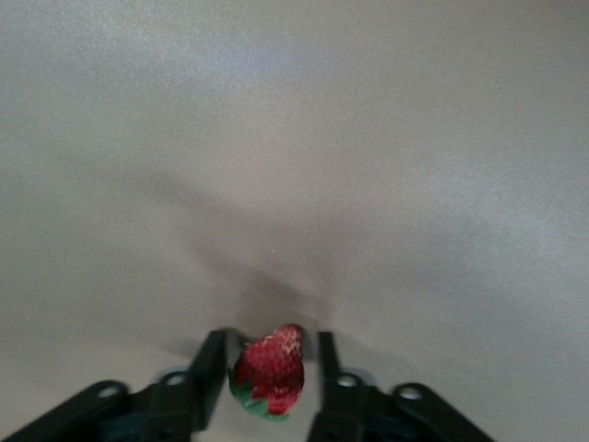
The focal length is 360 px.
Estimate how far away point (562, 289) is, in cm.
16.2
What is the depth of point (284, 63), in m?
0.141
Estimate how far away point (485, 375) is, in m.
0.170
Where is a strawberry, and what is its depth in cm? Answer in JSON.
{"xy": [267, 377], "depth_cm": 14.2}
